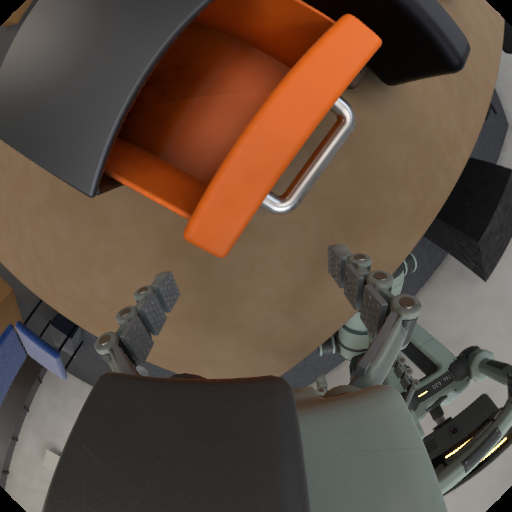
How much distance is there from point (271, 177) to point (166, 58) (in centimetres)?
19.6

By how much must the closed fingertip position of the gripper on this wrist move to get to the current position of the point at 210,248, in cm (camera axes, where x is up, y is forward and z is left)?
(1.6, -3.3, 2.1)

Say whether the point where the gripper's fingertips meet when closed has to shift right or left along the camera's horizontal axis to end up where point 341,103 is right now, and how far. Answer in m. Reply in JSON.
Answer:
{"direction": "right", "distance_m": 0.071}

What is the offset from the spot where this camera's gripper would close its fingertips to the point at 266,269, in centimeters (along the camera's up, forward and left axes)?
(-0.7, 13.1, -1.9)

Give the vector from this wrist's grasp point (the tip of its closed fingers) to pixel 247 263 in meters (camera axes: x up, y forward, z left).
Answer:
(0.002, 0.124, 0.007)

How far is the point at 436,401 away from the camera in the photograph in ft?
0.988

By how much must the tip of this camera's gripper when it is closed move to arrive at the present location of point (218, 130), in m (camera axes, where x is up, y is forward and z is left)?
(0.137, 0.029, 0.033)

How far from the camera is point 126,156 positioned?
13.3 cm

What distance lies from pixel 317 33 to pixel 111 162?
16.9 centimetres

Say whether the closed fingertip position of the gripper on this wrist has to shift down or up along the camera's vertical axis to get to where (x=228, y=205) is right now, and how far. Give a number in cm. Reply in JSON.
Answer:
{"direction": "up", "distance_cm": 3.8}

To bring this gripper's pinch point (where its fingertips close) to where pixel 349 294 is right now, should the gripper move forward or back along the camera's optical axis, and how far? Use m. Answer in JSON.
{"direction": "back", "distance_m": 0.037}

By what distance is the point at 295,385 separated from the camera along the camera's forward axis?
1969 mm

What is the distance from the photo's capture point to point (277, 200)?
0.518ft

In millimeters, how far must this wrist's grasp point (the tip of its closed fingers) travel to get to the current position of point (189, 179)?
106

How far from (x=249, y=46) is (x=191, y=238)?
8.11 inches

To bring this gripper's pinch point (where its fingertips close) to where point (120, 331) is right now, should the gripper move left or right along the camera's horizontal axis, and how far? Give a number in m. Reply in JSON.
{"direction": "left", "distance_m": 0.067}

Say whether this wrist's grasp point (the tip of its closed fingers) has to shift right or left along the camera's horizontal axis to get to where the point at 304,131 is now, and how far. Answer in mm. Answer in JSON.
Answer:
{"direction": "right", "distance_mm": 29}

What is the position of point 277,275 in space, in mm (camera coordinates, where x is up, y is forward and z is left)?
(-27, 286, -30)

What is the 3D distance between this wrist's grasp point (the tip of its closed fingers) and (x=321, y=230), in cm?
14.8

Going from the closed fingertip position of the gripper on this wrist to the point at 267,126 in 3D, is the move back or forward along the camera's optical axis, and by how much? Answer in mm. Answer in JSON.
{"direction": "back", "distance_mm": 62}
